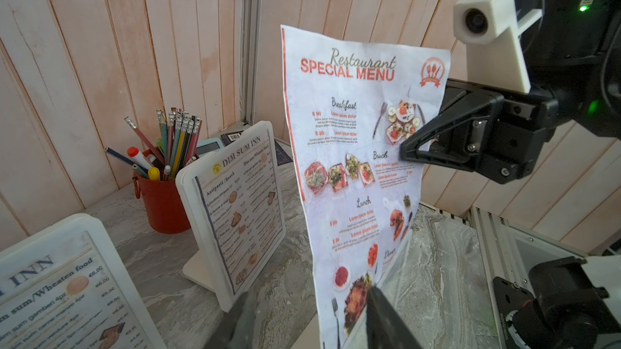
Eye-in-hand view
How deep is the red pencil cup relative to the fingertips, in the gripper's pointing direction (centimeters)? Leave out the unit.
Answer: 25.5
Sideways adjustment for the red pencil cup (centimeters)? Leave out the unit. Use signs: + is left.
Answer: 23.4
